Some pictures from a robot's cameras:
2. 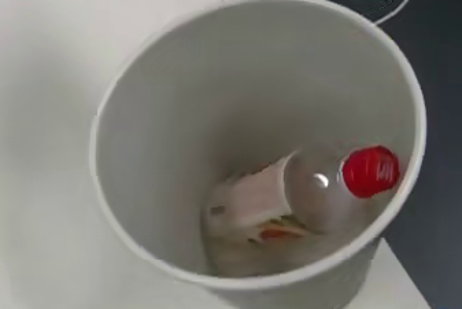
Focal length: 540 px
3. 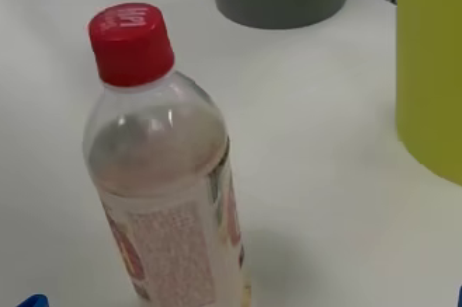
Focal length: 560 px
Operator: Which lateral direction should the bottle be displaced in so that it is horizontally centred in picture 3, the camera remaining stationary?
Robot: right
